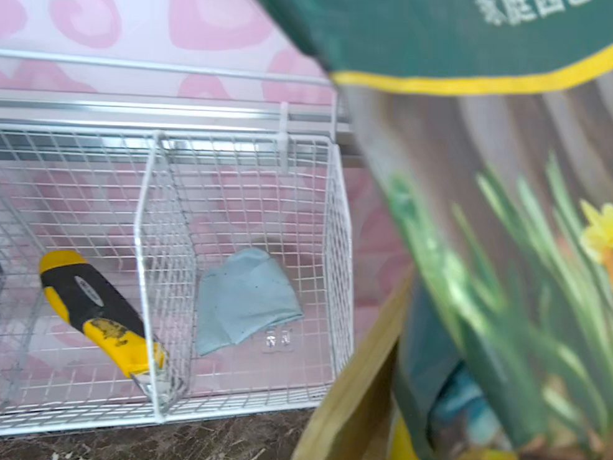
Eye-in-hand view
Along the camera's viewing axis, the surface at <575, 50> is 0.09m out.
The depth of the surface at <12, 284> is 0.35m.
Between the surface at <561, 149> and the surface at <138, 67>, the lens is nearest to the surface at <561, 149>.
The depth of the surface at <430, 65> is 0.07m.
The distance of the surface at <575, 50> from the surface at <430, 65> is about 0.05m.
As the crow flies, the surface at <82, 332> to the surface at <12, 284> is 0.08m.
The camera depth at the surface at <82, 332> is 0.32m.
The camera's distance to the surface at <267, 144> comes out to 0.30m.
